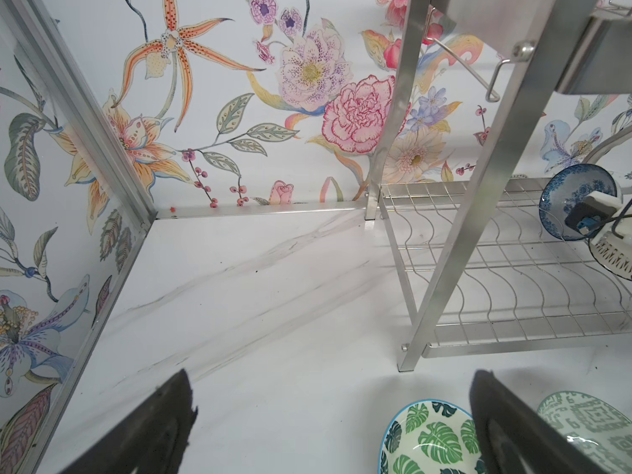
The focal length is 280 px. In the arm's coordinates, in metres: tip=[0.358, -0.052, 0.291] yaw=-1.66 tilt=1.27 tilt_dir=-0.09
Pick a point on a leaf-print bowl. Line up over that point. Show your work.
Leaf-print bowl: pixel (430, 447)
Going straight down, the gripper lands: below the image
Gap right in the image ≈ 0.112 m
Gap up in the image ≈ 0.032 m
Image right, in the arm's axes = (cos(yaw), sin(yaw)) = (cos(-1.66), sin(-1.66)) = (-0.089, -0.996)
Image up, in the arm's axes = (-sin(yaw), cos(yaw)) = (0.996, -0.089)
Move = gap right × image right + gap up × image up = 0.112 × (-0.089, -0.996) + 0.032 × (0.996, -0.089) = (0.022, -0.114) m
Target = tip + move = (0.358, -0.052) + (0.022, -0.114) = (0.380, -0.166) m
Length of the move = √(0.022² + (-0.114)²) = 0.116 m
Lined up before moving (within 0.02 m)? 0.116 ≥ 0.02, so no
